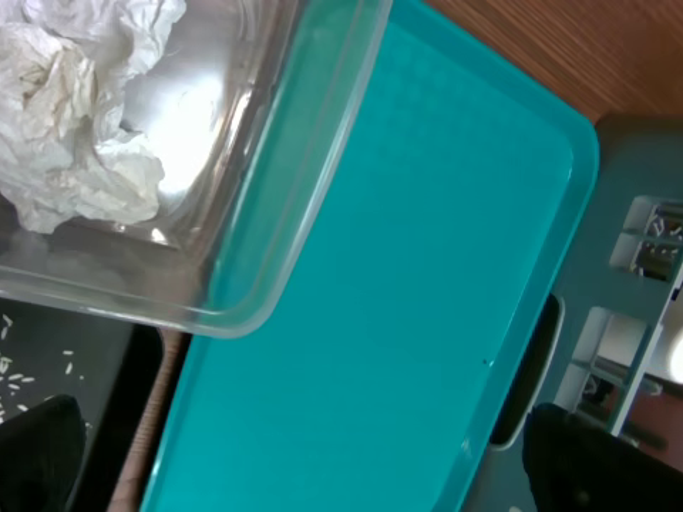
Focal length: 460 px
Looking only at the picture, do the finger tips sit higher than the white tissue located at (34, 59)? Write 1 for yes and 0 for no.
0
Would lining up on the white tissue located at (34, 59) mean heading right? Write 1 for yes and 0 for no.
0
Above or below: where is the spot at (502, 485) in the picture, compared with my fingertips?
below
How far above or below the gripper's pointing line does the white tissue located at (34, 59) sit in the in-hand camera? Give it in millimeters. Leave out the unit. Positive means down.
-63
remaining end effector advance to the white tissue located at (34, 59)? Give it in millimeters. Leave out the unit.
120
